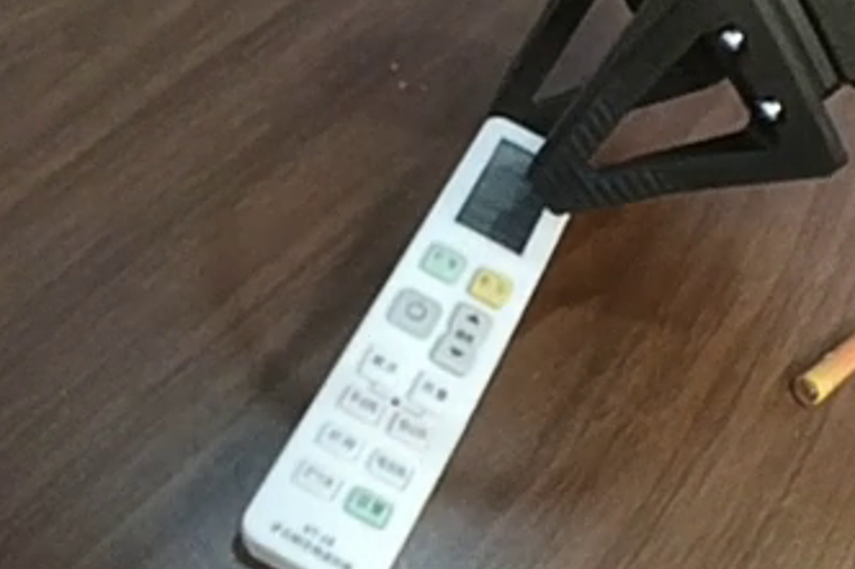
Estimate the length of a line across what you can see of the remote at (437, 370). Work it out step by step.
Real size ≈ 3.6 cm
Edges: (358, 325), (481, 395)
Size in the image = √((481 − 358)² + (395 − 325)²) = 142 px
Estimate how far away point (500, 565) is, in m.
0.22
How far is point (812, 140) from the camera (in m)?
0.19
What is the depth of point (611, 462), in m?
0.23
